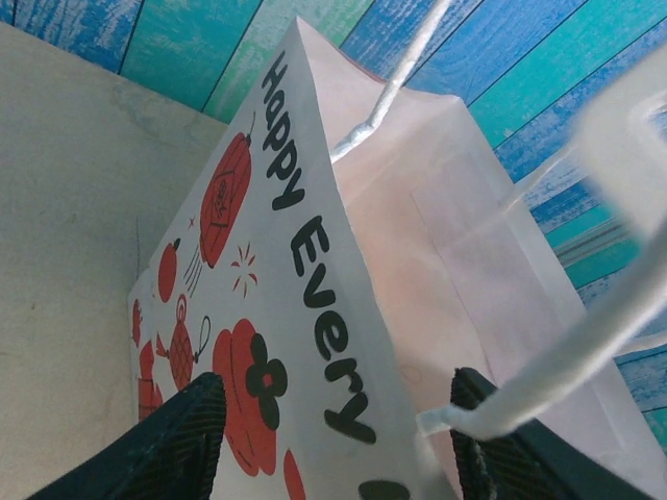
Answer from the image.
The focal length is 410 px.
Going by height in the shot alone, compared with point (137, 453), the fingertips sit higher.
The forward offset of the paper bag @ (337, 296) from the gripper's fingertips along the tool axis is 2.3 cm.
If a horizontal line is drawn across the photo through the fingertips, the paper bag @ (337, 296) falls above it.
